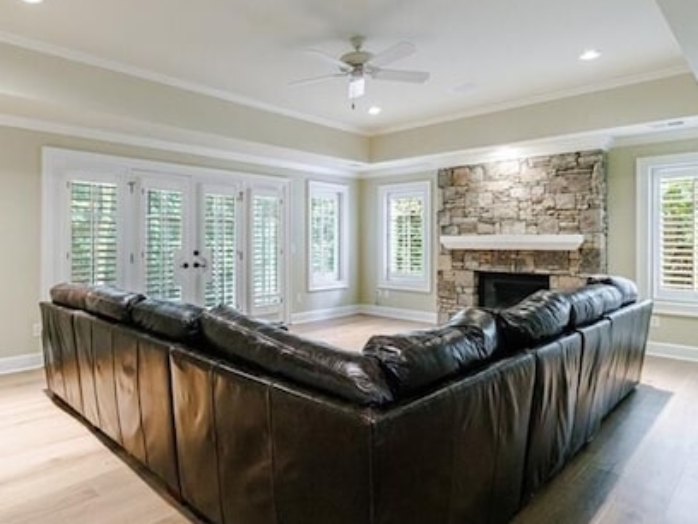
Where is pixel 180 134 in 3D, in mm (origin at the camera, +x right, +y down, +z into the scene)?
(-1869, -1407, 4988)

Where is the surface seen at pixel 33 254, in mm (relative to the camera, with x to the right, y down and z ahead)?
(-3129, -76, 4334)

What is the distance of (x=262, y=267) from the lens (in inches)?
263

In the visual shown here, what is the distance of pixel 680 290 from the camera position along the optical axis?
566 centimetres

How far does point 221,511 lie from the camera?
194 centimetres

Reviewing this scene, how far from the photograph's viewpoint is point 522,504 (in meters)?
2.43

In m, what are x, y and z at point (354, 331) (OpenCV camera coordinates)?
(0.04, 0.94, 6.61)

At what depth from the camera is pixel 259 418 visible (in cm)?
168

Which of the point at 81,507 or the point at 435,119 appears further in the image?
the point at 435,119

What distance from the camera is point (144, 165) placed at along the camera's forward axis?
519 cm

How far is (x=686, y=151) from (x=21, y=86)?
658 cm

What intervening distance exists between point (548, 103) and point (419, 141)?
1.67 metres

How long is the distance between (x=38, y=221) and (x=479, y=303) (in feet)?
18.4

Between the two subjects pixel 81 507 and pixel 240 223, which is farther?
pixel 240 223

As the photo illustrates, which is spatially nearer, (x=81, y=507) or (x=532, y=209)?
(x=81, y=507)

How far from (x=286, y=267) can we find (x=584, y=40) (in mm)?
4463

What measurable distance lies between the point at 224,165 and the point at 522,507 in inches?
199

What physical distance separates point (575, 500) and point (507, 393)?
94cm

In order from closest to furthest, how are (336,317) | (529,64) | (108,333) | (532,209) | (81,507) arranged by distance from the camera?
(81,507) < (108,333) < (529,64) < (532,209) < (336,317)

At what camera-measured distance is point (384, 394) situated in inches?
59.6

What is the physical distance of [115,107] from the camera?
4.21 m

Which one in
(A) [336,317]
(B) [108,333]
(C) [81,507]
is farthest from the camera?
(A) [336,317]

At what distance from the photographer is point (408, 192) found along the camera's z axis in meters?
7.68
